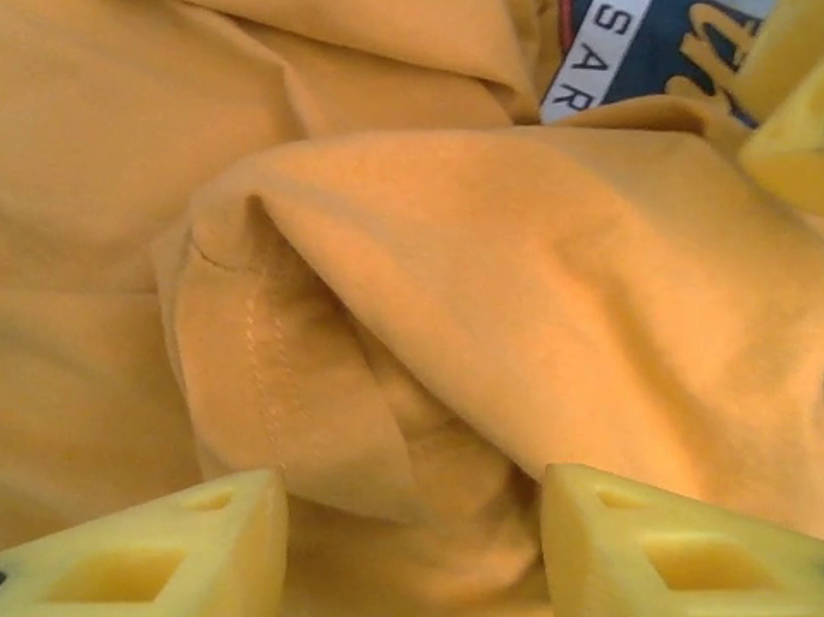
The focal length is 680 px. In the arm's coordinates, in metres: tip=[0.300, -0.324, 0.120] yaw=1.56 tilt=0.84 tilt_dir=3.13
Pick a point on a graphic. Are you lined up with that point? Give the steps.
Graphic: at (627, 19)
Going straight down, the gripper lands at: (412, 511)
Gap right in the image: about 0.073 m
Gap up in the image: about 0.156 m
Image right, in the arm's axes = (cos(yaw), sin(yaw)) = (cos(1.56), sin(1.56)) = (0.011, 1.000)
Image up, in the arm's axes = (-sin(yaw), cos(yaw)) = (-1.000, 0.011)
Move = gap right * image right + gap up * image up = 0.073 * (0.011, 1.000) + 0.156 * (-1.000, 0.011) = (-0.155, 0.075) m
Goal = tip + move = (0.300, -0.324) + (-0.155, 0.075) = (0.145, -0.249) m
Length of the move = sqrt((-0.155)^2 + 0.075^2) = 0.172 m
Lined up (within 0.02 m)? 0.172 >= 0.02, so no
